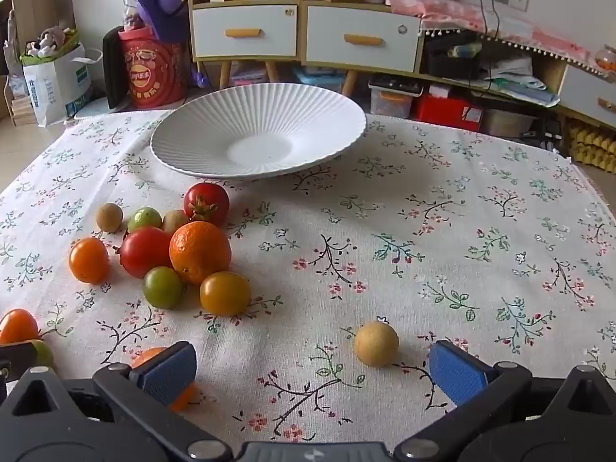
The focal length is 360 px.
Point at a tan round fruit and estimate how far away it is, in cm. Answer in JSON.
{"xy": [376, 342], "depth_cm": 19.4}
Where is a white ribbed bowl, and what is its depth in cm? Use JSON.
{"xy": [260, 130], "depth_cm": 37.9}
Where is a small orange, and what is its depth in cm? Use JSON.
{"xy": [17, 325], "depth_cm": 18.0}
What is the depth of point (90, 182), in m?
0.331
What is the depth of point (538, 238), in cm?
28.7
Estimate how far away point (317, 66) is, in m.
1.091
